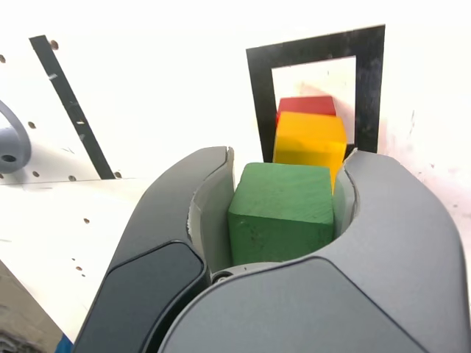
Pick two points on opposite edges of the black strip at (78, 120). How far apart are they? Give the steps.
Actual span ≈ 14.8 cm
Edge pixels: (37, 37), (107, 178)
Apparent span = √((107 − 37)² + (178 − 37)²) = 157 px
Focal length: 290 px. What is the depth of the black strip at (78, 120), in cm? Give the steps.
Depth = focal length × actual span / apparent span = 290 × 14.8 / 157 = 27.3 cm
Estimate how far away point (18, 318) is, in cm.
259.5
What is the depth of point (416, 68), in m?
0.202
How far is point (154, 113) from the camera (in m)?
0.267
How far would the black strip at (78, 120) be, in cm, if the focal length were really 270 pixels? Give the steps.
Depth = focal length × actual span / apparent span = 270 × 14.8 / 157 = 25.5 cm
